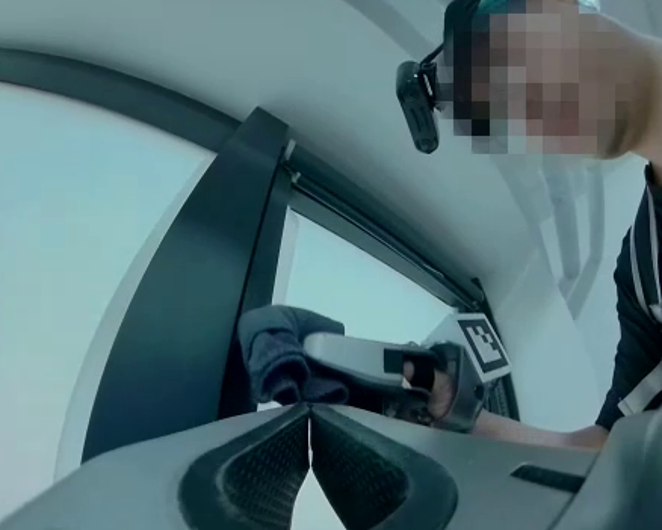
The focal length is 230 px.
Q: Estimate depth: the cloth at 277,349. Tell me briefly.
A: The camera depth at the cloth at 277,349 is 13.5 centimeters.
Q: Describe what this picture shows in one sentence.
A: Seen from a gripper's camera, a person with a blurred face and a head-mounted device holds another gripper with a patterned marker on it, next to a dark bunched-up cloth in front of large dark-framed windows.
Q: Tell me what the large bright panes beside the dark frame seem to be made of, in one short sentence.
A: They seem to be made of glass.
